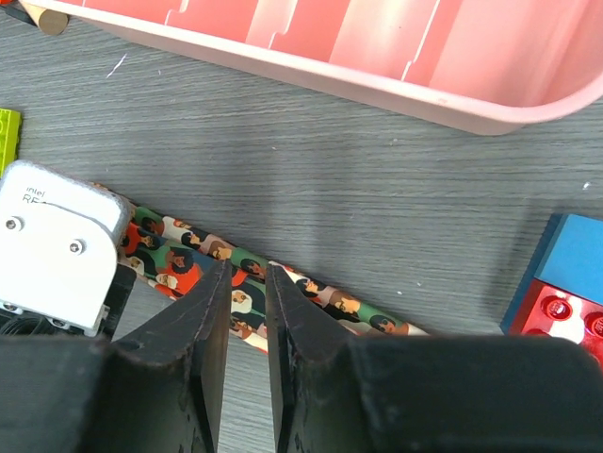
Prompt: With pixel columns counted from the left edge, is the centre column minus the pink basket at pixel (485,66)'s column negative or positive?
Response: negative

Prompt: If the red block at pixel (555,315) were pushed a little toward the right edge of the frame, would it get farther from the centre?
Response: yes

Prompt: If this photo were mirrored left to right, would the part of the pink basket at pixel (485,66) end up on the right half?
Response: no

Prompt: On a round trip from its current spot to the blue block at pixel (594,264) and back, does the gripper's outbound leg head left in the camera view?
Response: no

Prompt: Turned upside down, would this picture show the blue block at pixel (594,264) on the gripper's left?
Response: yes

